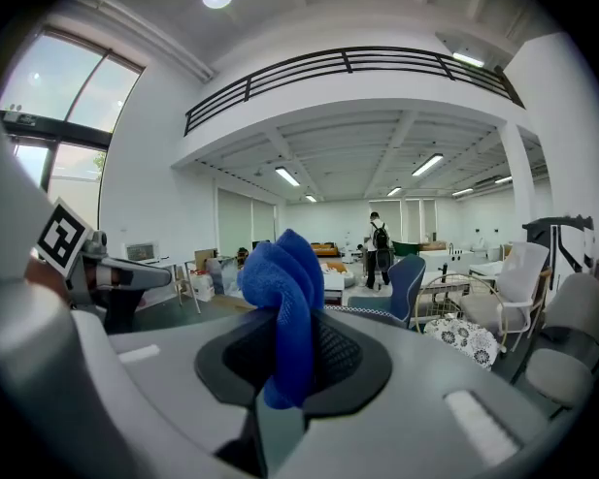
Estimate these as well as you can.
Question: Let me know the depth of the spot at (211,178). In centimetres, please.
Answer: 302.3

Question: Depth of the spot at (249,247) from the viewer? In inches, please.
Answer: 184.9

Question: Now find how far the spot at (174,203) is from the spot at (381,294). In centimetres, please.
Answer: 435.3

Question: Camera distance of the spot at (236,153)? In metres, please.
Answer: 2.483

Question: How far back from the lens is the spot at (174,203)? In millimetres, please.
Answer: 2229

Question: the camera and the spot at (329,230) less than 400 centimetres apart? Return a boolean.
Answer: False

